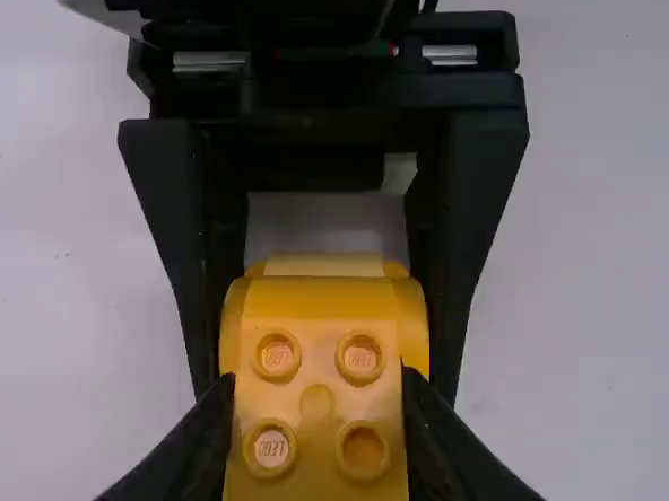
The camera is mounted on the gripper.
Measured at the fingertips, my distance to the studded yellow block at column 319, row 394 is 1.2 centimeters.
